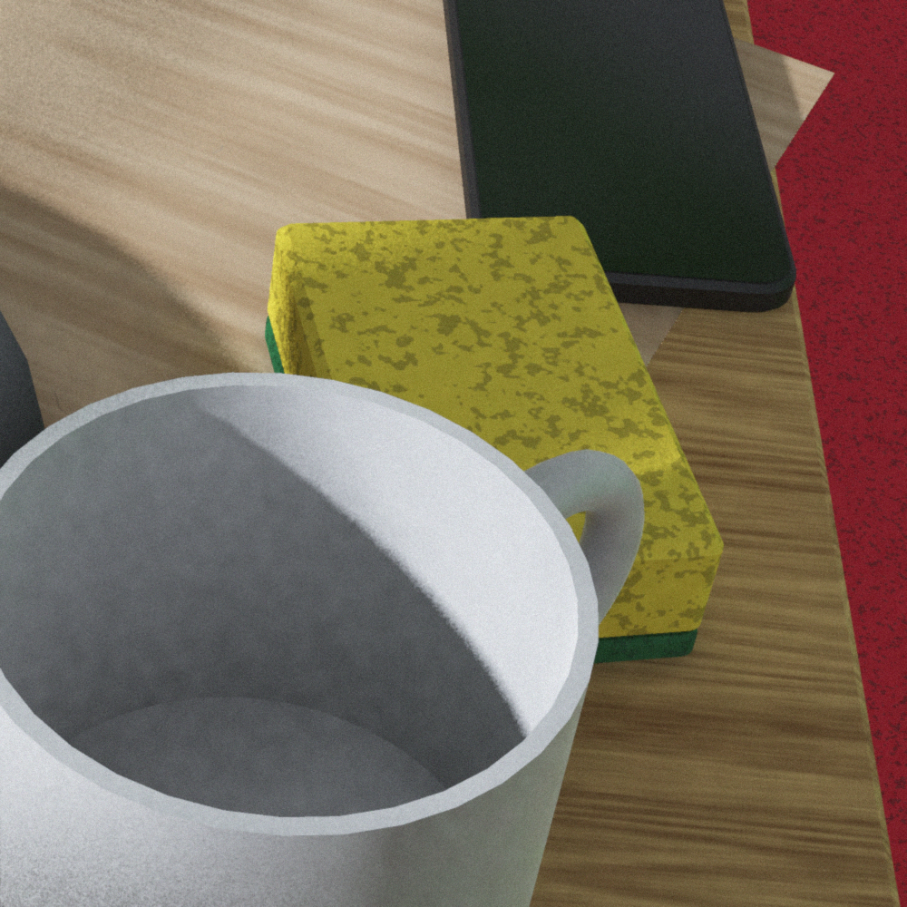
1. Checking: how far is the surface at 297,557 from the surface at 609,900?
A) 25 centimeters
B) 8 centimeters
C) 14 centimeters
D) 4 centimeters
B
2. How far into the scene is the mug @ 291,649, counting from the camera?
A) 136 centimeters
B) 91 centimeters
C) 61 centimeters
D) 41 centimeters
D
3. How far into the scene is the surface at 609,34, counting from the camera?
A) 36 centimeters
B) 59 centimeters
B
4. Could you tell me how far apart the mug @ 291,649 and the surface at 703,360 really are?
A) 14 centimeters
B) 7 centimeters
C) 3 centimeters
A
5. Is it the case that the surface at 297,557 is closer to the camera than the surface at 92,796?
A) Yes
B) No
B
